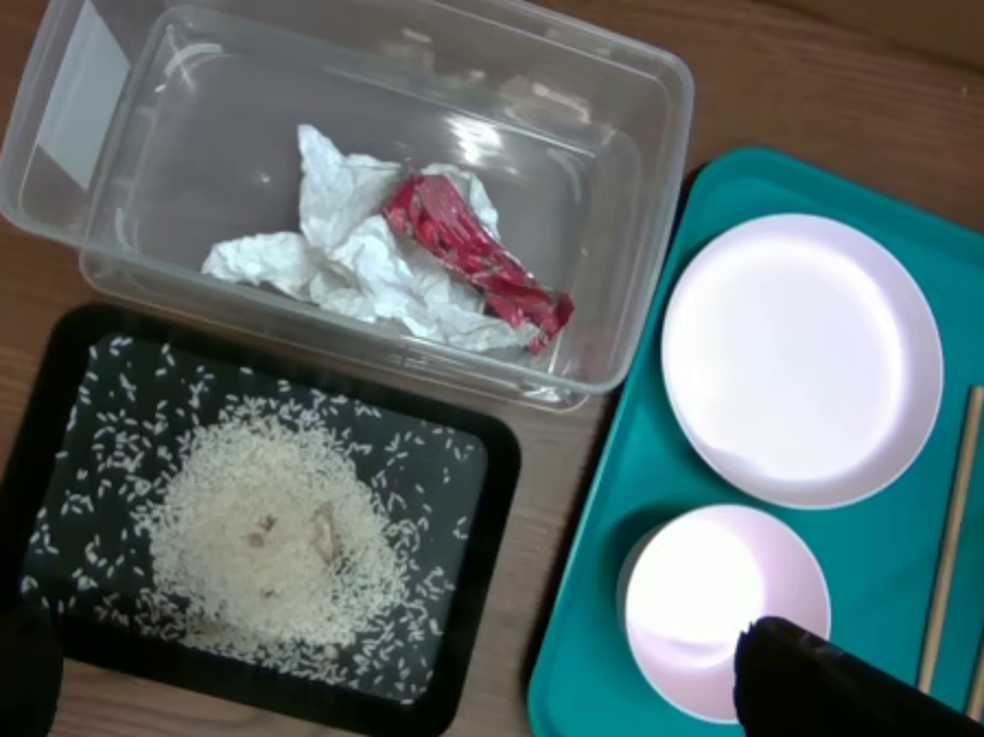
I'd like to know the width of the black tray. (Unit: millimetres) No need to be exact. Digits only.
199

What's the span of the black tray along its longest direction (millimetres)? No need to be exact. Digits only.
287

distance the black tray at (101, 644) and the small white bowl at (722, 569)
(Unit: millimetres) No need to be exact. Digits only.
378

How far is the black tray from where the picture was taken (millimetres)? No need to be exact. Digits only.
407

